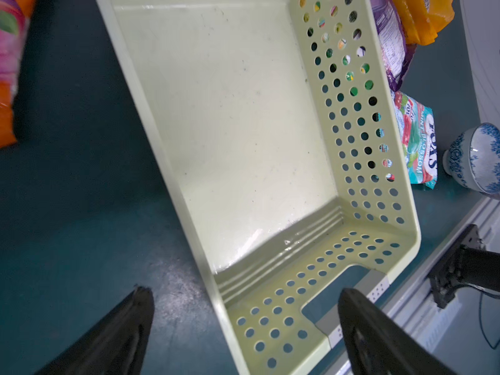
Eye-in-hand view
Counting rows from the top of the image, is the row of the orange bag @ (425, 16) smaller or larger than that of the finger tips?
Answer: Smaller.
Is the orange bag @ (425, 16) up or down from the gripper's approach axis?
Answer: Up.
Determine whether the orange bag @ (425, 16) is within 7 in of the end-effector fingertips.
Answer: No.
